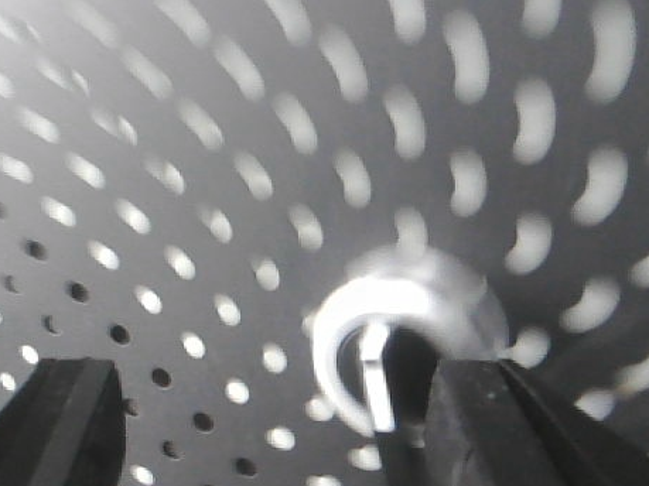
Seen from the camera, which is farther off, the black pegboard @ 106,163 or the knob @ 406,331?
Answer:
The black pegboard.
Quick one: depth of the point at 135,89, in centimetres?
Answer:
15.4 centimetres.
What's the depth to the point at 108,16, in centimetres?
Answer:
15.0 centimetres.
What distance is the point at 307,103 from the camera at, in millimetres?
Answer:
140 millimetres.
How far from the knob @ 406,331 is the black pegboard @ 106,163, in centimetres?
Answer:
8.2 centimetres.
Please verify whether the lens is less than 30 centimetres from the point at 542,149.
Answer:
Yes.
